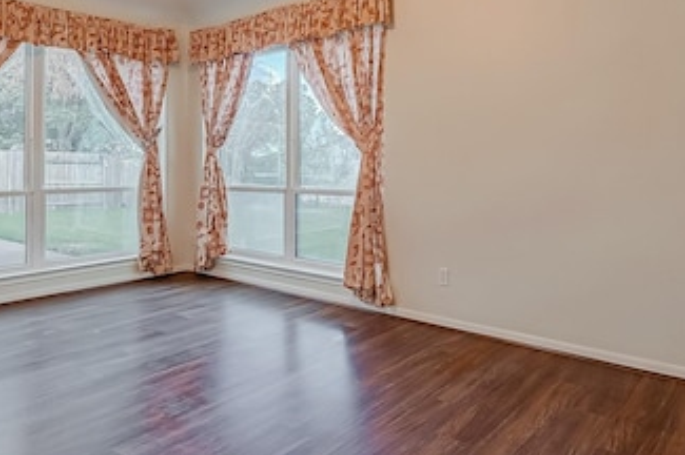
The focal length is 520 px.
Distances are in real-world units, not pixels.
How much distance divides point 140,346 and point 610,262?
2878 mm

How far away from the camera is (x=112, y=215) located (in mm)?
5119

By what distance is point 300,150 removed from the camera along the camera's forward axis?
185 inches

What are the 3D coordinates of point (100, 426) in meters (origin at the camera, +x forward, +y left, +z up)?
(2.41, 1.04, -0.84)

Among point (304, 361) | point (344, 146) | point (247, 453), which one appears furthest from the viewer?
point (344, 146)

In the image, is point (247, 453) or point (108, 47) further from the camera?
point (108, 47)

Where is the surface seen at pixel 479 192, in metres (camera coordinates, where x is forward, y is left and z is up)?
(3.47, -0.93, 0.26)

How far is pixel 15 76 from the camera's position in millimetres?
4318

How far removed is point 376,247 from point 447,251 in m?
0.55

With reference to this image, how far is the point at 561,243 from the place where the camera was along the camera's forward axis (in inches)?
124

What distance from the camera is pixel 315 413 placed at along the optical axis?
250 centimetres

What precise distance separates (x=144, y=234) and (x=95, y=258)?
46cm

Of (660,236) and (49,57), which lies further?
(49,57)

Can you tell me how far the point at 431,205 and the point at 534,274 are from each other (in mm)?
846

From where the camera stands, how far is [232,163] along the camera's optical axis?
17.2ft

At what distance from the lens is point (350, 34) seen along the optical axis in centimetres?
391

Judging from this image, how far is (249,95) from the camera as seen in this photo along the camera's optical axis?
16.3 feet

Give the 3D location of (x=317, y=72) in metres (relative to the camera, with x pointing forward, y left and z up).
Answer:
(4.17, 0.20, 1.31)

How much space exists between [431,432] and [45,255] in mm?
3881

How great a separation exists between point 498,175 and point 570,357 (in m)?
1.17

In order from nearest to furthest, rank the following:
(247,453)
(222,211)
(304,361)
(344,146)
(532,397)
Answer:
1. (247,453)
2. (532,397)
3. (304,361)
4. (344,146)
5. (222,211)

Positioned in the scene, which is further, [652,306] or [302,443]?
[652,306]

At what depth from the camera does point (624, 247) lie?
2.94 metres
